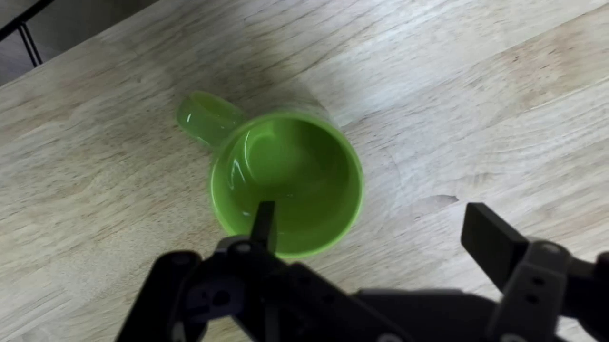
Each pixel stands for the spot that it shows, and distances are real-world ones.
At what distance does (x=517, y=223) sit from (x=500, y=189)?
3.9 cm

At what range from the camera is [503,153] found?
0.29 m

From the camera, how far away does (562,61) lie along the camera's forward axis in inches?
10.50

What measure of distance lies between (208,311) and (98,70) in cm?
22.7

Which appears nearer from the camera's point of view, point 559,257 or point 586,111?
point 559,257

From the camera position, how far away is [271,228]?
0.13m

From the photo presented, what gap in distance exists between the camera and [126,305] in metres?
0.32

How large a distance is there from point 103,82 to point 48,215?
12.6 centimetres

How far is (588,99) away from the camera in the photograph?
0.28m

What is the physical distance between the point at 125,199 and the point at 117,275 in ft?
0.25

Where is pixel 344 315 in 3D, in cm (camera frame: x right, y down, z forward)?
(0.9, 3.2, 7.7)

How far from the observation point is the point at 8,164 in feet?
0.92

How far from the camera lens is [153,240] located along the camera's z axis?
304 mm

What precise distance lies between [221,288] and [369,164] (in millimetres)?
198

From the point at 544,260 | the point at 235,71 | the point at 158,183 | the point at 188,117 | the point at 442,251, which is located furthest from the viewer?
the point at 442,251

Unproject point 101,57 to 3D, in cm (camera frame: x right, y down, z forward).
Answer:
(-15.1, -8.5, 25.7)

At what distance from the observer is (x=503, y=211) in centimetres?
30.6

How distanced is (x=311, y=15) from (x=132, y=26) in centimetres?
12.9

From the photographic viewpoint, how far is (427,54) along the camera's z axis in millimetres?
263

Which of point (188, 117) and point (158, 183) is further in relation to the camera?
point (158, 183)

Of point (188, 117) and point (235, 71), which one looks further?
point (235, 71)

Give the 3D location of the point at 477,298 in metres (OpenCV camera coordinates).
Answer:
(0.047, 0.034, 0.095)

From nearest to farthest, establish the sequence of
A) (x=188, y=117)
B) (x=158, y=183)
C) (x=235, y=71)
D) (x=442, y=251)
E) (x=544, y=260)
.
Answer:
(x=544, y=260)
(x=188, y=117)
(x=235, y=71)
(x=158, y=183)
(x=442, y=251)
